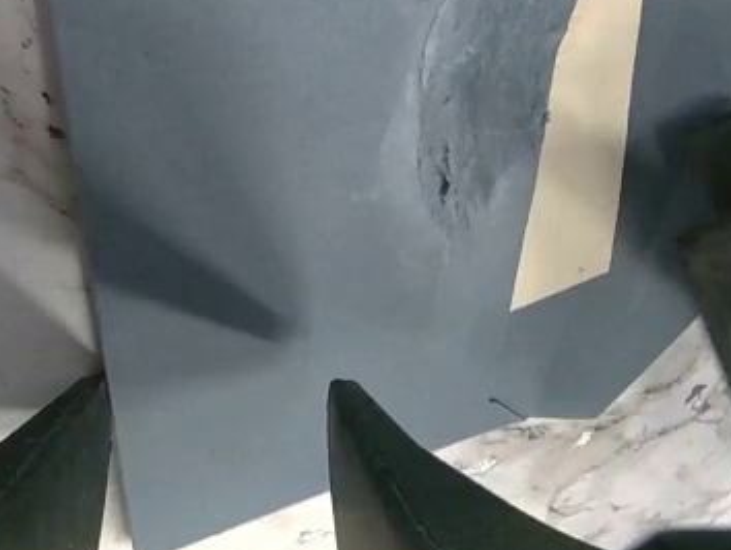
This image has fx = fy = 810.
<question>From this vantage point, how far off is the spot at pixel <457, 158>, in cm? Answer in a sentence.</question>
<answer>Seen from the camera, the spot at pixel <457, 158> lies at a depth of 15.0 centimeters.</answer>
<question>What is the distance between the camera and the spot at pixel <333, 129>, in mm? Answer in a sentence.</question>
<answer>The depth of the spot at pixel <333, 129> is 132 millimeters.</answer>
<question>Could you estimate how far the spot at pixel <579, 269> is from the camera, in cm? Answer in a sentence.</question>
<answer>The spot at pixel <579, 269> has a depth from the camera of 19.2 centimeters.</answer>
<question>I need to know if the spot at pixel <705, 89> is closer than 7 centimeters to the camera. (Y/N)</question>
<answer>N</answer>
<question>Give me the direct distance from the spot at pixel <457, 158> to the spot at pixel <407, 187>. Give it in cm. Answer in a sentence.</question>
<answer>The real-world distance between the spot at pixel <457, 158> and the spot at pixel <407, 187> is approximately 1.0 centimeters.</answer>
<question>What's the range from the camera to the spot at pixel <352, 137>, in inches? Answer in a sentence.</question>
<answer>The z-distance from the camera to the spot at pixel <352, 137> is 5.3 inches.</answer>
